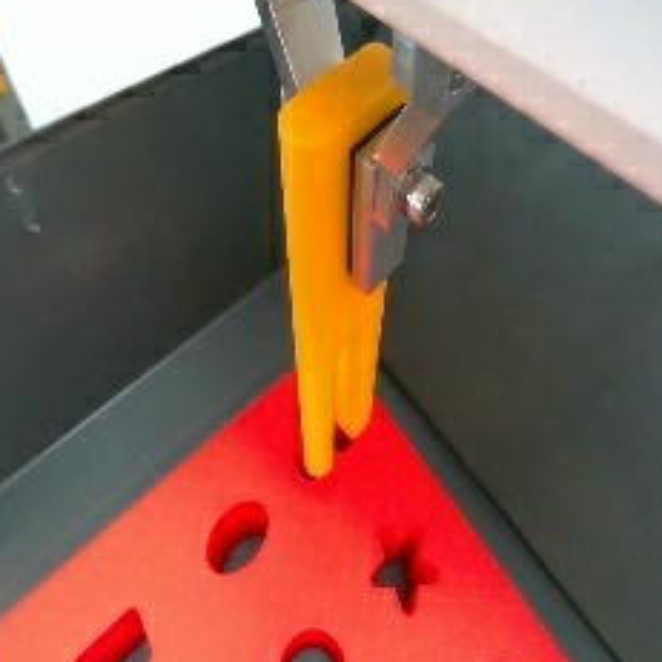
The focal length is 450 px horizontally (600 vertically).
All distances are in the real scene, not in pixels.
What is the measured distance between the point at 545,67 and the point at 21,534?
35.5cm

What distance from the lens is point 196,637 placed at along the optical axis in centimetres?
22.9

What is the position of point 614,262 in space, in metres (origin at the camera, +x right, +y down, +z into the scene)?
(0.175, -0.032, 0.274)

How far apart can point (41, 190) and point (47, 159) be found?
0.015 m

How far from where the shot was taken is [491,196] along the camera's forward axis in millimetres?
315

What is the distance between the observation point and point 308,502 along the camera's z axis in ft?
0.862

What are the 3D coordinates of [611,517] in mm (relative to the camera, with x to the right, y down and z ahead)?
(173, 86, 274)

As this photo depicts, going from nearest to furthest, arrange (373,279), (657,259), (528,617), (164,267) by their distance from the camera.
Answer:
(373,279), (528,617), (657,259), (164,267)

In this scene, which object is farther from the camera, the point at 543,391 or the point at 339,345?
the point at 543,391

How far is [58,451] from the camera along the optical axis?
321mm

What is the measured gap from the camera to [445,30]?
2.84 inches

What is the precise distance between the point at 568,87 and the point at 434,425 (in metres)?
0.292

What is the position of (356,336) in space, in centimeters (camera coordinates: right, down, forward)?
(1.1, 0.2, 18.4)

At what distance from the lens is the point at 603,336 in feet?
0.909

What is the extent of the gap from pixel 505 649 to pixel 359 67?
0.745 ft

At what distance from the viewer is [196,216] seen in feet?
1.096

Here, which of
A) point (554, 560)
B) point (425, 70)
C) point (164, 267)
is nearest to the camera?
point (425, 70)

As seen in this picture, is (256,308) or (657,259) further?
(256,308)

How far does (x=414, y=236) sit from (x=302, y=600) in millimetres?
212

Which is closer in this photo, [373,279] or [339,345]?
[373,279]

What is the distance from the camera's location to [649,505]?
0.865ft

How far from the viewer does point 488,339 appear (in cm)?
31.6

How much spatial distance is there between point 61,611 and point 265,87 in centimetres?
27.9
